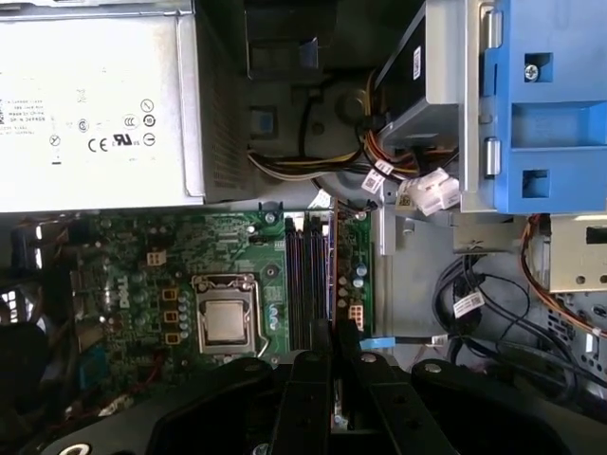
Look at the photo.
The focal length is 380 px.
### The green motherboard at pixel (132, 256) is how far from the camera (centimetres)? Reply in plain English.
Approximately 30.3 cm.

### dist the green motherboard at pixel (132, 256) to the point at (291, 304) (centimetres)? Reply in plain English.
Approximately 13.5 cm.

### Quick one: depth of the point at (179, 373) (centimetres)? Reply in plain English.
Close to 31.3 cm.

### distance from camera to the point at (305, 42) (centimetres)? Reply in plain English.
15.2 cm or so.

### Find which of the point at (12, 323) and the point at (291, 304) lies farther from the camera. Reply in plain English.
The point at (291, 304) is further away.

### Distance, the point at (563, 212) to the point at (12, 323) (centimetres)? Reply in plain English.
~27.5 cm

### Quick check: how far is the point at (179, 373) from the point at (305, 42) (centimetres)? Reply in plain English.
Roughly 27.5 cm in a straight line.

